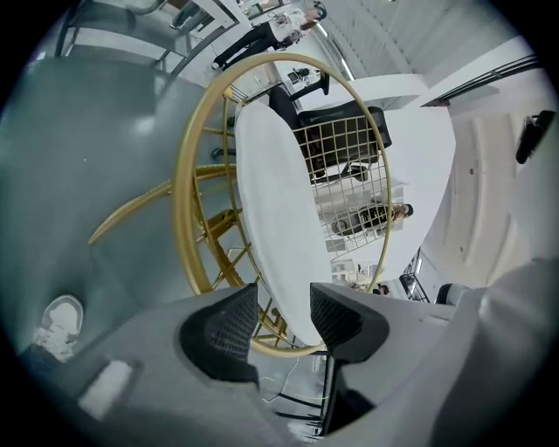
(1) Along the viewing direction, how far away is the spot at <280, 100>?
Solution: about 49.1 cm
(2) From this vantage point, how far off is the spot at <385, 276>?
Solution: about 281.2 cm
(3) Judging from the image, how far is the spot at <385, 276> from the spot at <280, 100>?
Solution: about 412.4 cm
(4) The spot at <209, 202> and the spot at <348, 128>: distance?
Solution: about 106.8 cm
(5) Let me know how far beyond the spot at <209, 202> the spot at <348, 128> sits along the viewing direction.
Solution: about 17.5 cm
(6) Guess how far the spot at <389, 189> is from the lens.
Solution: about 35.4 cm
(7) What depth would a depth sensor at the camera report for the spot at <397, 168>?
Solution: about 191.6 cm
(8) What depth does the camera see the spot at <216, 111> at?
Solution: about 67.3 cm
